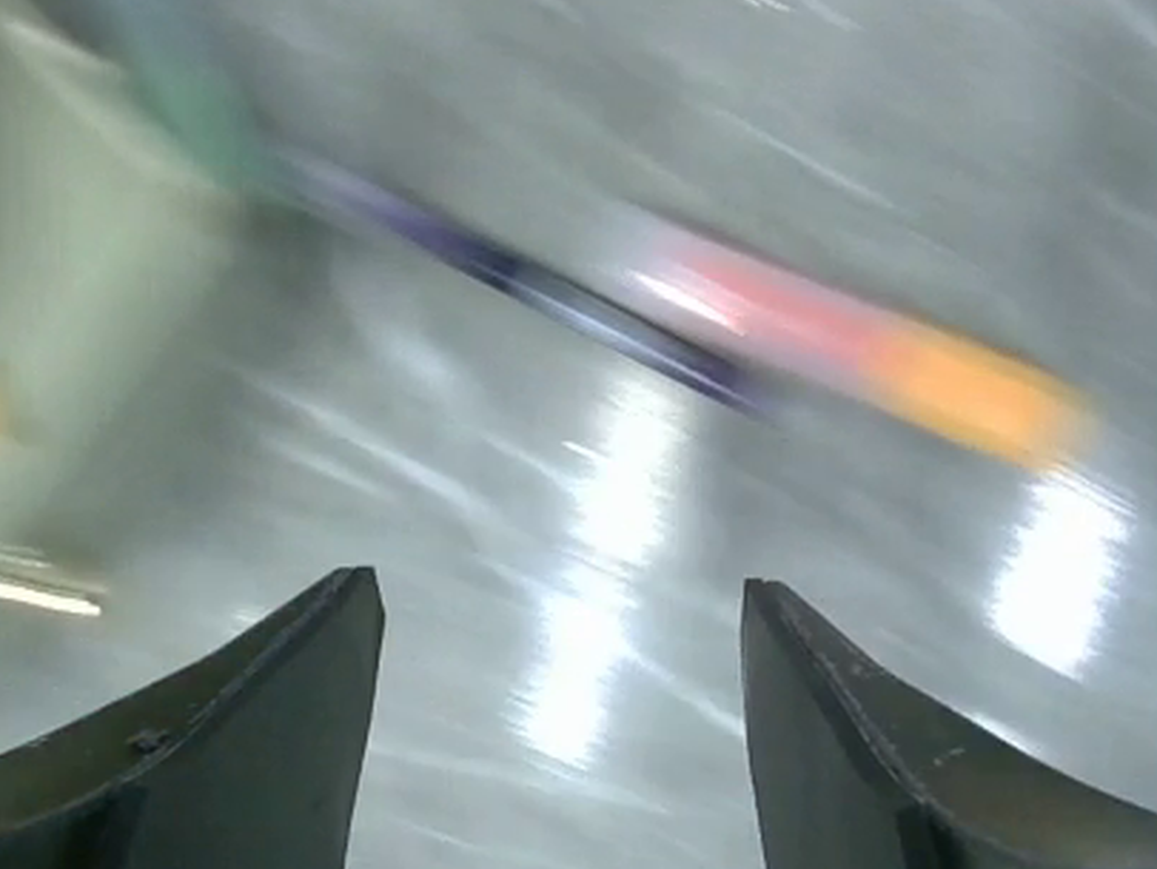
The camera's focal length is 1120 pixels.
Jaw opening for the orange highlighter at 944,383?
Just about 0.022 metres.

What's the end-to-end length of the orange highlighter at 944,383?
Probably 0.120 metres.

